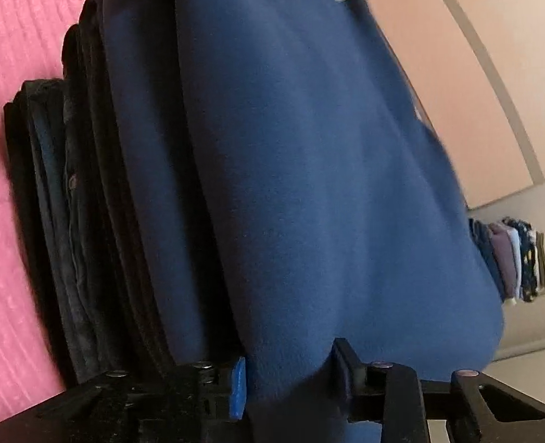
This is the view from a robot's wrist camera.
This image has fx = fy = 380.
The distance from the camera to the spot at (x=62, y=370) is 253 mm.
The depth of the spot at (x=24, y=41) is 316 mm.
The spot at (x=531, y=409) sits 67 mm from the camera.
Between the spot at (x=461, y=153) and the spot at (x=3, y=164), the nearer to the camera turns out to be the spot at (x=3, y=164).
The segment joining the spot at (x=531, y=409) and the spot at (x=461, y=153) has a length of 1413 mm.
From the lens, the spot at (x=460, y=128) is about 1275 mm away.
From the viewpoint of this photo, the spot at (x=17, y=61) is 305 mm away.
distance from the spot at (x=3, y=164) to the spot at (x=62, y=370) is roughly 179 mm
